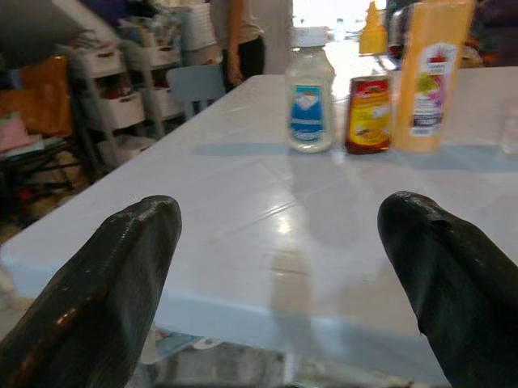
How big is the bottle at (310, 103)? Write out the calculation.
Actual size: about 13.6 cm
Endpoints: (310, 27), (310, 152)
Apparent size = 152 - 27 = 125 px
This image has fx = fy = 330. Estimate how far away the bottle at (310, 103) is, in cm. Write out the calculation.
Depth = focal length * actual size / apparent size = 330 * 13.6 / 125 = 35.9 cm
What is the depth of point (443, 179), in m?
0.328
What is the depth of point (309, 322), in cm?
20.4
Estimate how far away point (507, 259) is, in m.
0.065
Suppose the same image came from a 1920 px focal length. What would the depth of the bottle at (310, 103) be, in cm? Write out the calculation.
Depth = focal length * actual size / apparent size = 1920 * 13.6 / 125 = 208.9 cm
